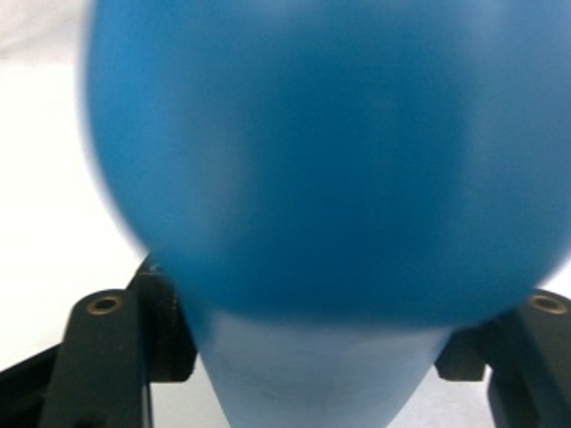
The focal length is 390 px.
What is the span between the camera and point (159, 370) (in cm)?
8.0

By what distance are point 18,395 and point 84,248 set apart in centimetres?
16.3

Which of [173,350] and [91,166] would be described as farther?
[91,166]

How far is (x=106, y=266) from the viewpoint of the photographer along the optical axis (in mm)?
203

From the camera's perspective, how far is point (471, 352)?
8.4 centimetres

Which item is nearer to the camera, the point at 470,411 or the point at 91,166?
the point at 470,411

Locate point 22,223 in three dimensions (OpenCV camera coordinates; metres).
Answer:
(-0.156, 0.006, 0.221)

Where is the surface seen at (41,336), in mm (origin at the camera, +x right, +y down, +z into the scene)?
(-118, 59, 181)

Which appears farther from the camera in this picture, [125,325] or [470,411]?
[470,411]

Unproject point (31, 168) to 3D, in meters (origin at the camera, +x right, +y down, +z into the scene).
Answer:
(-0.169, -0.030, 0.249)

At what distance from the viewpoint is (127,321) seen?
6.8 cm

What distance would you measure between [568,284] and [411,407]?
10.4cm

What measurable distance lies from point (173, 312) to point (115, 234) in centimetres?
15.4

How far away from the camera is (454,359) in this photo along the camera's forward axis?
85mm

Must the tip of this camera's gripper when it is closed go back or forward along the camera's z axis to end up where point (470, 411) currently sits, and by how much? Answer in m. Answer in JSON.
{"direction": "forward", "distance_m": 0.049}

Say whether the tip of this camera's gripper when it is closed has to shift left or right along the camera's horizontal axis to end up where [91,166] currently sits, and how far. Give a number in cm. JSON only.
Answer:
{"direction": "left", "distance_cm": 13.1}

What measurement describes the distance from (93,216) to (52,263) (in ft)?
0.11

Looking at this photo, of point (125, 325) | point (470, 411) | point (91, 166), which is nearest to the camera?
point (125, 325)

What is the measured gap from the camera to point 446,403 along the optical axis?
6.44 inches

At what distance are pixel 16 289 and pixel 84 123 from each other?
13.2cm

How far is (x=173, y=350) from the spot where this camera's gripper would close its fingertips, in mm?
47

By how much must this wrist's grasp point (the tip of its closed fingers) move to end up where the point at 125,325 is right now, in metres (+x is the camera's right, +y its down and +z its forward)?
(-0.032, 0.013, -0.045)

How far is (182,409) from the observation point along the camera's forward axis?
162 millimetres

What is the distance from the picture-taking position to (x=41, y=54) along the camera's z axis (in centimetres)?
33.3

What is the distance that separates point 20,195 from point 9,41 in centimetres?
20.8

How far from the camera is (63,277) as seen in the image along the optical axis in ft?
0.66

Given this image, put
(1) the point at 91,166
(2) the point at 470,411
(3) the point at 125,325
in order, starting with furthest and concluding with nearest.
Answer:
(1) the point at 91,166
(2) the point at 470,411
(3) the point at 125,325
